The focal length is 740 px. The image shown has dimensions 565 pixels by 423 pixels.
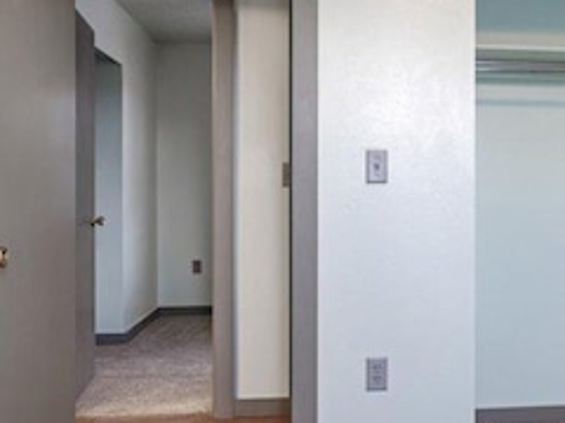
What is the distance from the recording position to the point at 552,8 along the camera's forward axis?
313 centimetres

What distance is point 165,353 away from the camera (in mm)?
4961

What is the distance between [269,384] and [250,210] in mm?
816

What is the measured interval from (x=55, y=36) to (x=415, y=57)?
110 centimetres

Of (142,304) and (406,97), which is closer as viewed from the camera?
(406,97)

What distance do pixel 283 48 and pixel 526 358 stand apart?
1.78m

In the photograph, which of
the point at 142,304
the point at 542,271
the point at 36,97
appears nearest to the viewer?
the point at 36,97

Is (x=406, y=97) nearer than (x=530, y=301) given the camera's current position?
Yes

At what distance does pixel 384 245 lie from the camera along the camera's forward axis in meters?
2.47

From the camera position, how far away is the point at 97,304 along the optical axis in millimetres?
5357

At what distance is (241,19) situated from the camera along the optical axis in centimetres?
347

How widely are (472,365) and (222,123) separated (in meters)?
1.67

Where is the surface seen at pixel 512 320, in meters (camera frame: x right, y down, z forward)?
(1.01, 0.48, 3.14)

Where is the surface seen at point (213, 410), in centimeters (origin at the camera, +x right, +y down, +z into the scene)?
(-30, 93, 358)

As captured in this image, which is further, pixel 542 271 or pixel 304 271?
pixel 542 271

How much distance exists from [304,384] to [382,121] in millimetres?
916

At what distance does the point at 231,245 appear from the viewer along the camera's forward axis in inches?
139

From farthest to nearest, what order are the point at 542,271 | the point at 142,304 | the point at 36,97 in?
1. the point at 142,304
2. the point at 542,271
3. the point at 36,97

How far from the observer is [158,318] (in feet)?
20.6

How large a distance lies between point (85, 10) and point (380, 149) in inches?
104

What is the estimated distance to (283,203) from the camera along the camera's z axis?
3.49m

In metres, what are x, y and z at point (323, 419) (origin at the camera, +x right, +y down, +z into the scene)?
(0.15, 0.69, 2.49)

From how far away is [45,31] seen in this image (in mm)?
2192
